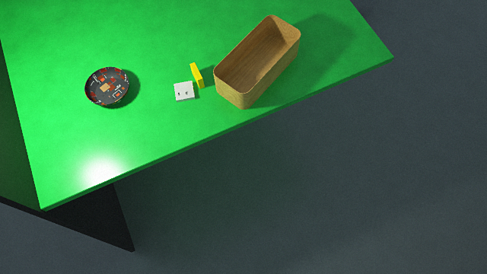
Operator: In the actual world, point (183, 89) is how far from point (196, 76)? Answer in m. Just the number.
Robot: 0.07
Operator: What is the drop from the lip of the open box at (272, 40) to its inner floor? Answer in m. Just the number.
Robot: 0.10
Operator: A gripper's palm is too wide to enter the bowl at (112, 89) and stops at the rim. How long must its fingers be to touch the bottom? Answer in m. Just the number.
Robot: 0.03
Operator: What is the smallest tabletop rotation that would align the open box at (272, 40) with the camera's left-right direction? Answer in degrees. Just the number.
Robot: 50
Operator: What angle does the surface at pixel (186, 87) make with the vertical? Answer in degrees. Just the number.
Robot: 90
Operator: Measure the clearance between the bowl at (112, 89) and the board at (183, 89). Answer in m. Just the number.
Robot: 0.14
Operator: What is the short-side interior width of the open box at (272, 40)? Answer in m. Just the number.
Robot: 0.13
